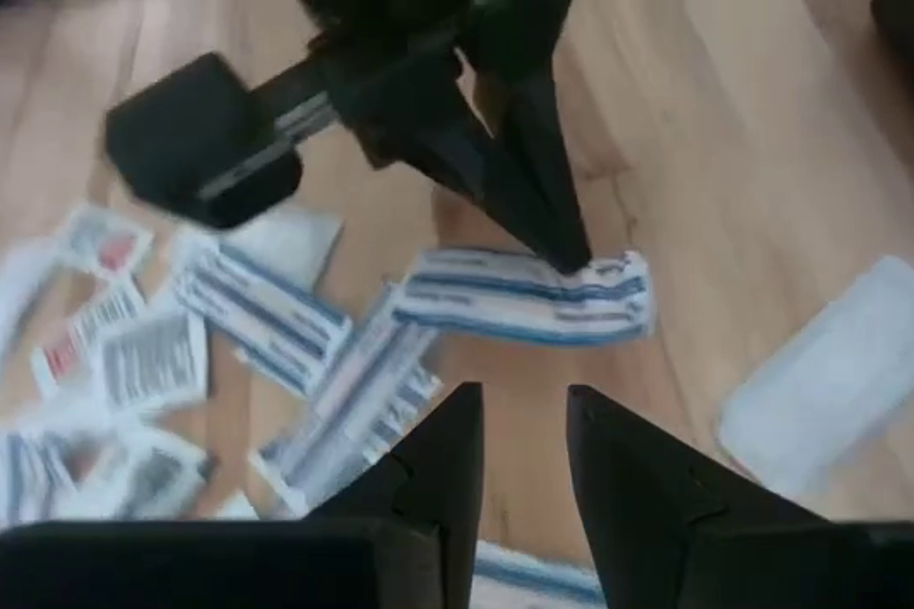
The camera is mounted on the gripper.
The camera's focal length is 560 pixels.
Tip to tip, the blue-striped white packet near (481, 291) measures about 3.3 inches.
